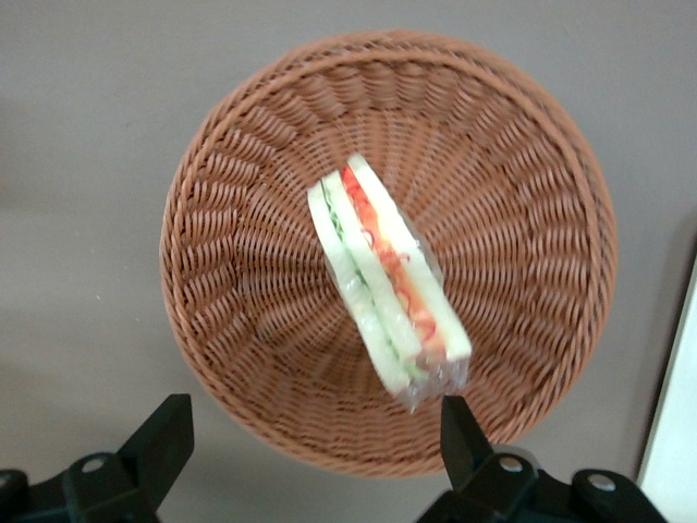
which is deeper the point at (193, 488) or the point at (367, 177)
the point at (193, 488)
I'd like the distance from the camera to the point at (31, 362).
about 14.0in
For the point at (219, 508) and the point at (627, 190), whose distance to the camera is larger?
the point at (219, 508)
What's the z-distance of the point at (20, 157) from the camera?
about 12.7in
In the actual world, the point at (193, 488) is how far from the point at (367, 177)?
about 12.3in
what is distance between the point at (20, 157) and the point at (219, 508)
about 13.1in
